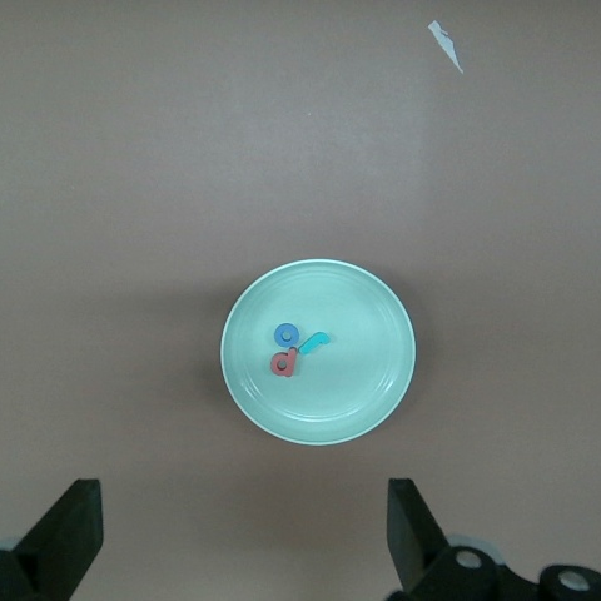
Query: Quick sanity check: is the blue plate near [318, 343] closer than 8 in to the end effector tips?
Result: nope
